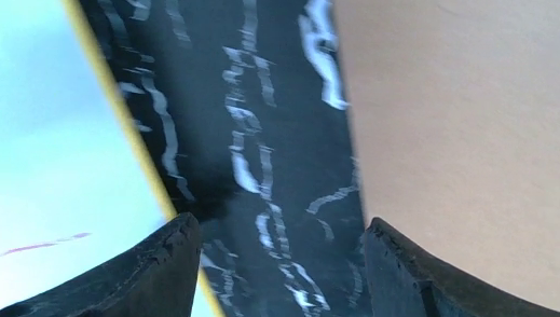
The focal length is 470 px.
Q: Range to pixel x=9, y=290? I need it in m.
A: 0.212 m.
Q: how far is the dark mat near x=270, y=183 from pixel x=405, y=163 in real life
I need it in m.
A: 0.073 m.
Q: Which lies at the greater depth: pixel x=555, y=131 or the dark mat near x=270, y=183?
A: The dark mat near x=270, y=183.
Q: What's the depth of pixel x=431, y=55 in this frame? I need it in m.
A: 0.196 m.
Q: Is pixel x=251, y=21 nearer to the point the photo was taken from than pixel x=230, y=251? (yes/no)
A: Yes.
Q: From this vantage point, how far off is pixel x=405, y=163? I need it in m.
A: 0.228 m.
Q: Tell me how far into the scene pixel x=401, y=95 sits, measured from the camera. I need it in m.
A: 0.209 m.
